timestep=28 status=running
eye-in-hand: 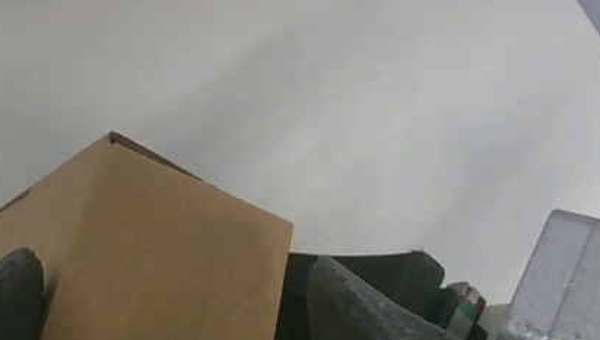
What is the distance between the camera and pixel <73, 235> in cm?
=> Approx. 14.2 cm.
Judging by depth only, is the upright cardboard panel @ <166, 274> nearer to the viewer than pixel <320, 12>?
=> Yes.
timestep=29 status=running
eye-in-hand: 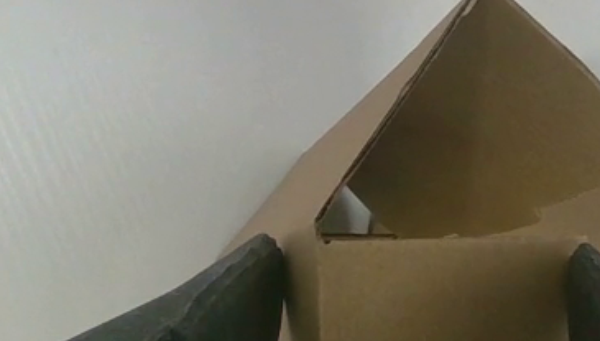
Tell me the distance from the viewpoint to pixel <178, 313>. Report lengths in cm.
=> Approx. 10.4 cm.
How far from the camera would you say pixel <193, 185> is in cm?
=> Approx. 30.0 cm.
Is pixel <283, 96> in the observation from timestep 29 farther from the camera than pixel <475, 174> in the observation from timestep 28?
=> No.
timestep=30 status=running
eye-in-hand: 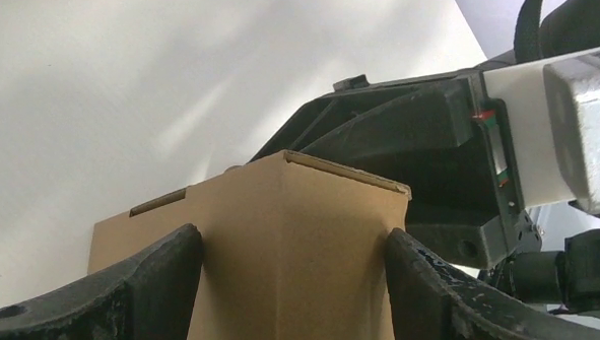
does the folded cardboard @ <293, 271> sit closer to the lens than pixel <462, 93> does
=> Yes.
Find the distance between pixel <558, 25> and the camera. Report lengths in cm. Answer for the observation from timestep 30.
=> Approx. 19.8 cm.
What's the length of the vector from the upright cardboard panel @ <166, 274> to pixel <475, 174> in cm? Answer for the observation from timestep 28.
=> Approx. 37.5 cm.
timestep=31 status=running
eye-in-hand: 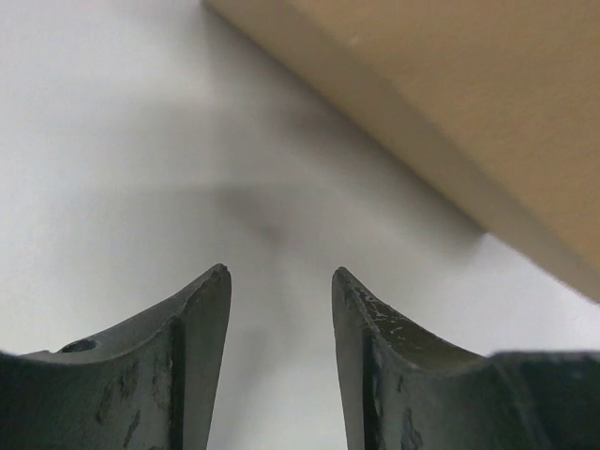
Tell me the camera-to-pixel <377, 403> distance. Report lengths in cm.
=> Approx. 7.1 cm.
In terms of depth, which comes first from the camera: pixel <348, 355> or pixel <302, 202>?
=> Pixel <348, 355>.
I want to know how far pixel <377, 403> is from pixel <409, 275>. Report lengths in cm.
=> Approx. 19.2 cm.
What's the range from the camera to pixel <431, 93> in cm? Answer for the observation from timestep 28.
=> Approx. 49.5 cm.
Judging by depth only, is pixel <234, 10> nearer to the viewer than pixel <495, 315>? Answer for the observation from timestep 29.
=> No.
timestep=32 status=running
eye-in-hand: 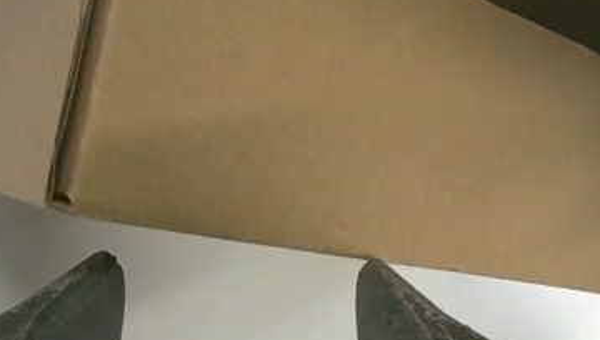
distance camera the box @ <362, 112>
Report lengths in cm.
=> Approx. 13.4 cm.
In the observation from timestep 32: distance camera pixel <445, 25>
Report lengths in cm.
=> Approx. 14.5 cm.
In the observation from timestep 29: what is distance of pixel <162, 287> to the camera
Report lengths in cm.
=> Approx. 29.2 cm.
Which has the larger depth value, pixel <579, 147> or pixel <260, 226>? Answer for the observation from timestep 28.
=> Pixel <579, 147>.
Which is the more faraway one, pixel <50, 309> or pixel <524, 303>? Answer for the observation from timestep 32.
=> Pixel <524, 303>.
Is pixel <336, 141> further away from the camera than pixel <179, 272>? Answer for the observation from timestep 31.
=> Yes.
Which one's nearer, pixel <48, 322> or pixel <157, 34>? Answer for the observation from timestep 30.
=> Pixel <48, 322>.
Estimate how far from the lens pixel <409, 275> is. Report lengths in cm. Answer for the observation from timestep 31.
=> Approx. 25.5 cm.
